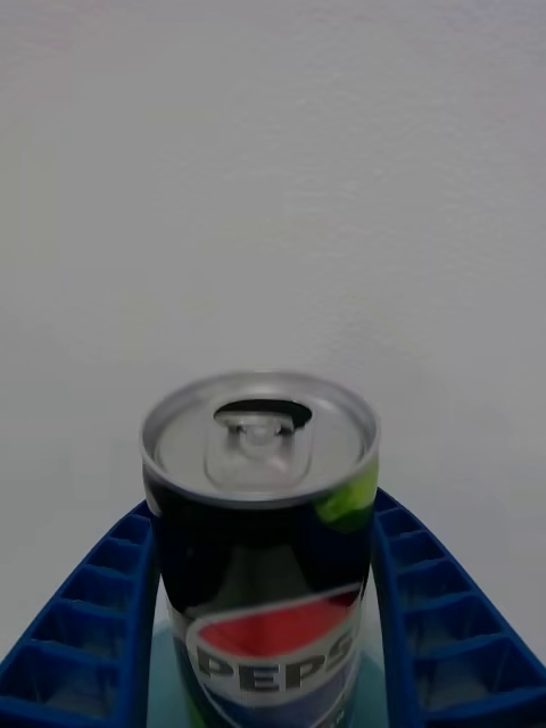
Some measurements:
depth of the spot at pixel column 519, row 524 (mm):
215
the spot at pixel column 278, row 178 depth (mm):
193
the spot at pixel column 46, row 512 distance from lens (mm):
277
camera-to-spot at pixel column 491, row 280 distance (mm):
192
the spot at pixel column 245, row 76 depth from viewpoint (mm):
185
the spot at pixel column 218, row 305 camera range (mm):
215
the spot at pixel column 360, row 11 distance from lens (mm):
171
the spot at pixel column 218, row 305 distance from the spot at pixel column 519, row 524 (mm):
180
